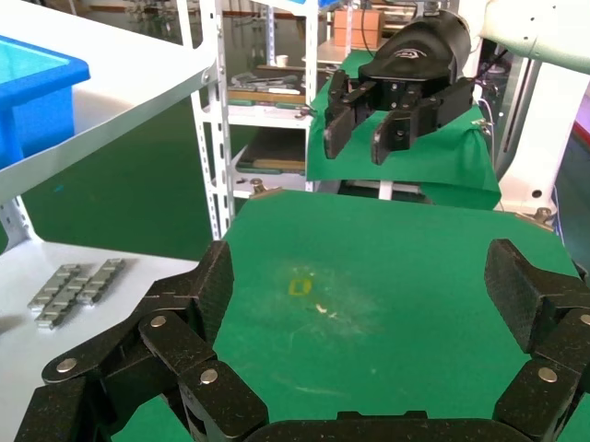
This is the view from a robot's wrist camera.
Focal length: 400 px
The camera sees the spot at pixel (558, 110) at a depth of 184.0 centimeters.
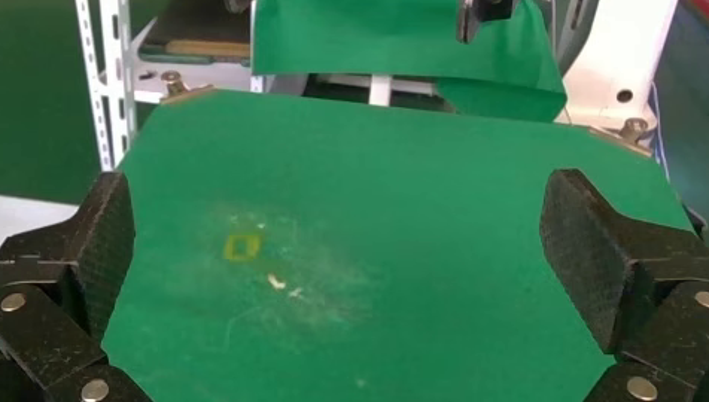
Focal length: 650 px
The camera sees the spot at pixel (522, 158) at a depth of 79.7 centimeters.
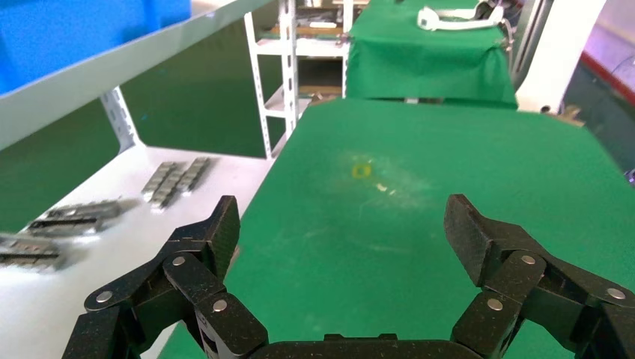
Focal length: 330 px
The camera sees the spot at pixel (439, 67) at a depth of 136.9 centimeters.
